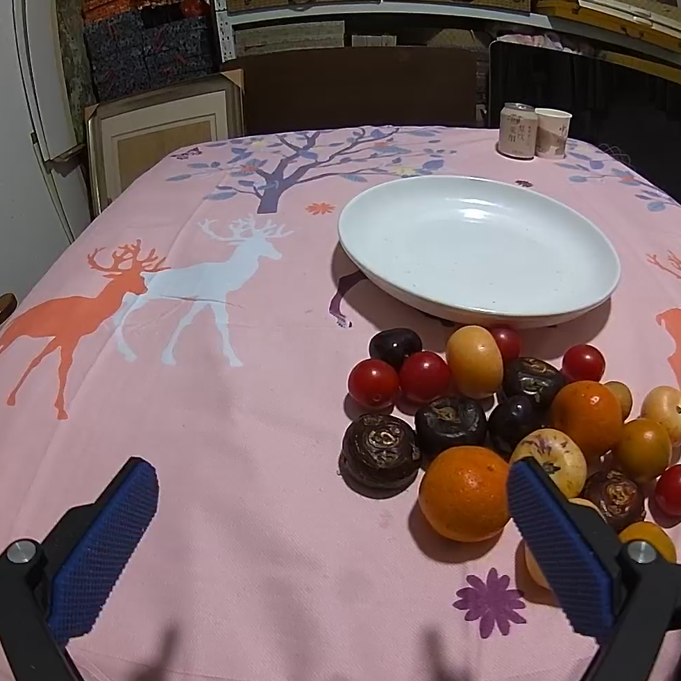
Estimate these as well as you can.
Question: If the dark fruit at (x=381, y=455) stays put and the paper cup at (x=551, y=119) is nudged sideways toward it, is the paper cup at (x=551, y=119) nudged left or right?
Answer: left

Question: If the paper cup at (x=551, y=119) gets picked up only if it is not closer to the camera than the dark fruit at (x=381, y=455), does the paper cup at (x=551, y=119) get picked up?
Answer: yes

Question: If the camera were centred on the dark fruit at (x=381, y=455) and should pan to centre the paper cup at (x=551, y=119), which pan direction would be an error, right or left?
Answer: left

